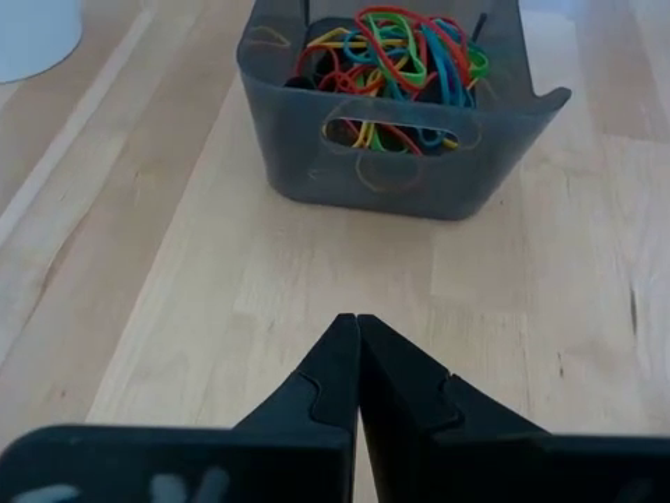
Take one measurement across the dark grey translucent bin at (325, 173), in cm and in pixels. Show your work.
True size ≈ 12.4 cm
Edges: (251, 109), (559, 109)
Size in pixels = 559 − 251 = 308 px
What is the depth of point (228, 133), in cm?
27.9
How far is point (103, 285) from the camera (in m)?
0.224
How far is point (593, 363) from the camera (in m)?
0.203
